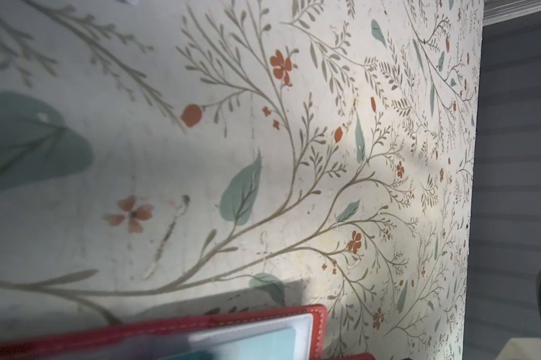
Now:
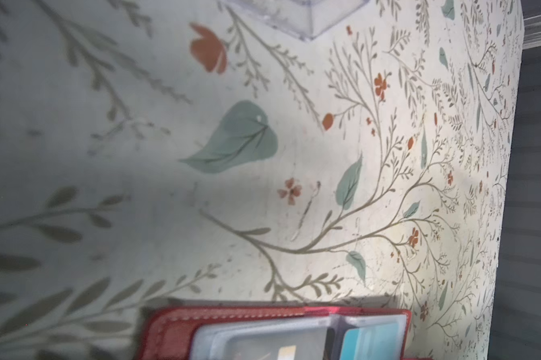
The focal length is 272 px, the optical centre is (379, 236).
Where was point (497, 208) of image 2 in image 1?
[464, 195]
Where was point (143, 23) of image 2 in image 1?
out of view
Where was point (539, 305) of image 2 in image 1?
[512, 289]
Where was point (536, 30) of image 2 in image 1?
[496, 4]
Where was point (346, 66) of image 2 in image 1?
[217, 41]
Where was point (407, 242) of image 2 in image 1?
[345, 249]
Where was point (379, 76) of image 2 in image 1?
[278, 54]
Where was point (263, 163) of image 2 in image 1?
[64, 182]
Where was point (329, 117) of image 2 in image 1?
[194, 109]
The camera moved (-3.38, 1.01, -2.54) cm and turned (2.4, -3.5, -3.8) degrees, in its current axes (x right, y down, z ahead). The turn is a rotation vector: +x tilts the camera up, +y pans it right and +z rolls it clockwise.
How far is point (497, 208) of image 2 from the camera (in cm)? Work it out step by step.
In image 1: (464, 195)
Lens distortion: small
With the camera's turn undone = (464, 195) rotated by (-2.4, 3.5, 3.8) degrees = (484, 212)
Parallax in x = 484 - 497 = -13 px
Pixels from centre = 484 - 379 = 105 px
Depth = (focal length * move right - pixels from centre * move ahead) / parallax = (272 * (-3.38) - 105 * (-2.54)) / (-13) = (-919.36 - (-266.7)) / (-13) = -652.66 / (-13) = 50.2 cm
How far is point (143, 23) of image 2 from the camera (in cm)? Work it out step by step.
In image 1: out of view, so can't triangulate
Depth ~ 7.0 cm
